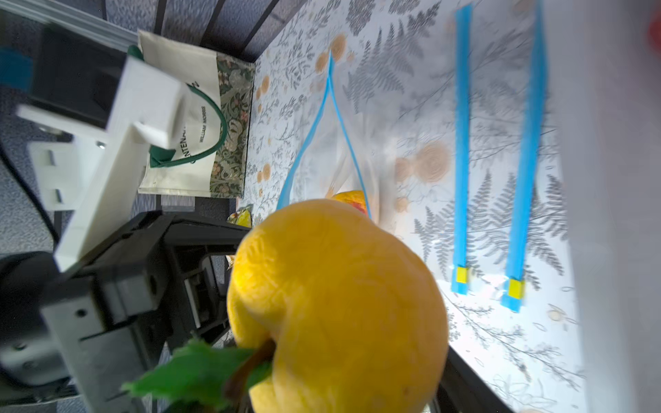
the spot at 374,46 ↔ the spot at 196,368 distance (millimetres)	369
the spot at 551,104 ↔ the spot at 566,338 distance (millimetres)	170
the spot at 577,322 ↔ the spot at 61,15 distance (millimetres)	971
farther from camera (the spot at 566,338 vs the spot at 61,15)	spot at 61,15
